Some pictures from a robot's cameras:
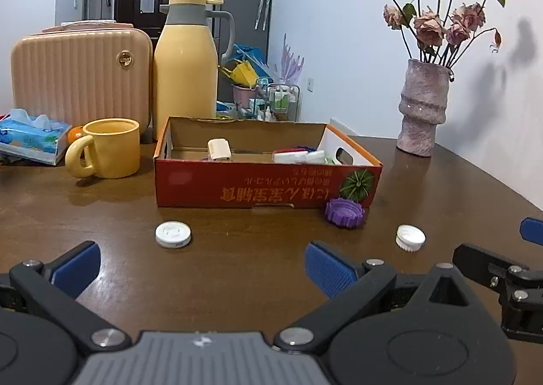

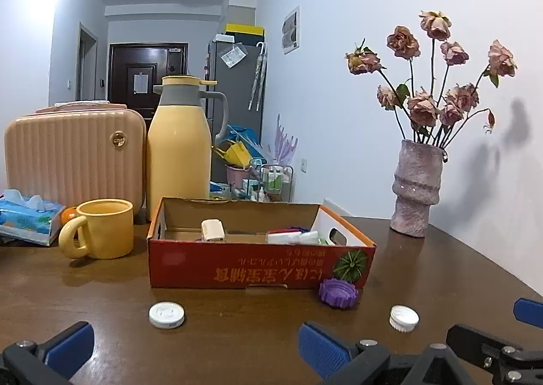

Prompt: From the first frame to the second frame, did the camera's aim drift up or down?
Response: Up.

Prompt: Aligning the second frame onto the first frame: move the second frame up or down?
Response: Up.

